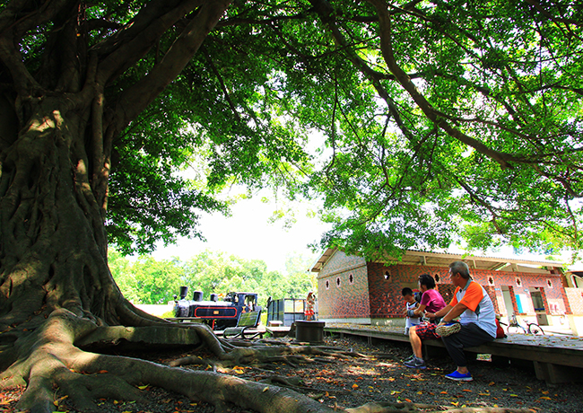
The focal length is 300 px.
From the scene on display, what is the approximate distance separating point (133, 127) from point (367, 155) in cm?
785

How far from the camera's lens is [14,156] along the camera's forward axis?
470 centimetres

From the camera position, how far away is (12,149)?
4750mm

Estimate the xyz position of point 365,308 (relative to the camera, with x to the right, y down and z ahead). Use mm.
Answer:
(3992, 5492, 16406)

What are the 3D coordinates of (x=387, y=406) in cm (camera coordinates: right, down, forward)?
(81, 168, 256)

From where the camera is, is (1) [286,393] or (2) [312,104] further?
(2) [312,104]

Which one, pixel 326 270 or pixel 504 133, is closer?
pixel 504 133

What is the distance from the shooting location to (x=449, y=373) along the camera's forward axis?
488 cm

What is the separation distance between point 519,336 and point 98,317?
7138 mm

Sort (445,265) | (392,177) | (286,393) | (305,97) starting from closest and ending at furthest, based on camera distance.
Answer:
(286,393) → (305,97) → (392,177) → (445,265)

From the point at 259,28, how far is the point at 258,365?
8.36 metres

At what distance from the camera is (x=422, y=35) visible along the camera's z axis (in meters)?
6.81

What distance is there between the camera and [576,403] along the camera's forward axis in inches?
130

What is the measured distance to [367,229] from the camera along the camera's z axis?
1228 centimetres

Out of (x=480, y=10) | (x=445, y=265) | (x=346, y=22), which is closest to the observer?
(x=480, y=10)

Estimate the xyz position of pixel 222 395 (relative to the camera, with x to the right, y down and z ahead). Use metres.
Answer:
(-0.56, 1.54, 2.48)

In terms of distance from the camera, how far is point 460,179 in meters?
10.4

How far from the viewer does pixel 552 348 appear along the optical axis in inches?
149

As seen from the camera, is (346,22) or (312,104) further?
(312,104)

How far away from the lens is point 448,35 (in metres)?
6.11

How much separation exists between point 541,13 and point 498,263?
1719 centimetres

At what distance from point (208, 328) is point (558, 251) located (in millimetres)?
18510

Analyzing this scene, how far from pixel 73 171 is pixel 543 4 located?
8.86 metres
